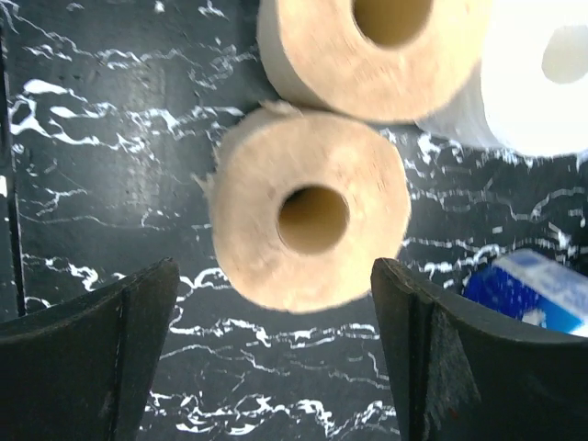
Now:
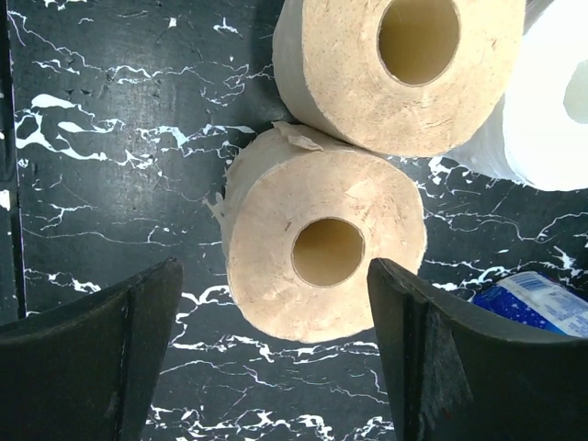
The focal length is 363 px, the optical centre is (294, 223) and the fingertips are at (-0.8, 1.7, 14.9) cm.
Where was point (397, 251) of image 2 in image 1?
[381, 217]
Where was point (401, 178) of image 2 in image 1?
[382, 143]
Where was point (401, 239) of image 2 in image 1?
[384, 205]
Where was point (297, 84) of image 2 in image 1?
[277, 55]
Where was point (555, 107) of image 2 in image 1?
[533, 71]
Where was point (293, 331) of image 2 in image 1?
[282, 300]
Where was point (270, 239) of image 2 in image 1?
[255, 206]
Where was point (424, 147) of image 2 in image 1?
[403, 111]
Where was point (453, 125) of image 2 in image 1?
[430, 88]
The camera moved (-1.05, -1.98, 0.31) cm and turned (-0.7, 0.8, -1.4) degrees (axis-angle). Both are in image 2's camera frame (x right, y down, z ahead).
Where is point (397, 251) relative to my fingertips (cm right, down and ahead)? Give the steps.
Match in image 1: (381, 217)
Lens distortion: small
Without the rotation = (381, 217) rotated by (0.7, -0.8, 1.4) degrees = (376, 215)
Shift in y = 215 - 251 = -36 px
Pixels from centre = 215 - 223 = -8 px
Depth = (focal length × move down - pixels from centre × move ahead) / shift = (363 × (-1.98) - (-8) × 0.31) / (-36) = (-718.74 - (-2.48)) / (-36) = -716.26 / (-36) = 19.9 cm
Right of the camera = (x - centre x) × depth / focal length = (397 - 294) × 19.9 / 363 = 5.6 cm
Down from the camera = (y - centre y) × depth / focal length = (251 - 223) × 19.9 / 363 = 1.5 cm
From the fingertips = (right, down, depth) - fingertips = (5.6, 1.5, 19.9) - (-0.8, 1.7, 14.9) = (6.4, -0.2, 5.0) cm
Between the fingers? no
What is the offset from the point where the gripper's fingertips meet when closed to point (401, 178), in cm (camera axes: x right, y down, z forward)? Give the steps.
Match in image 1: (382, 143)
Lens distortion: small
Without the rotation = (382, 143) rotated by (0.7, -0.8, 1.4) degrees = (379, 141)
Shift in y = 141 - 178 = -37 px
Pixels from centre = 141 - 223 = -82 px
Depth = (focal length × move down - pixels from centre × move ahead) / shift = (363 × (-1.98) - (-82) × 0.31) / (-37) = (-718.74 - (-25.42)) / (-37) = -693.32 / (-37) = 18.7 cm
Right of the camera = (x - centre x) × depth / focal length = (401 - 294) × 18.7 / 363 = 5.5 cm
Down from the camera = (y - centre y) × depth / focal length = (178 - 223) × 18.7 / 363 = -2.3 cm
From the fingertips = (right, down, depth) - fingertips = (5.5, -2.3, 18.7) - (-0.8, 1.7, 14.9) = (6.3, -4.0, 3.8) cm
Between the fingers? no
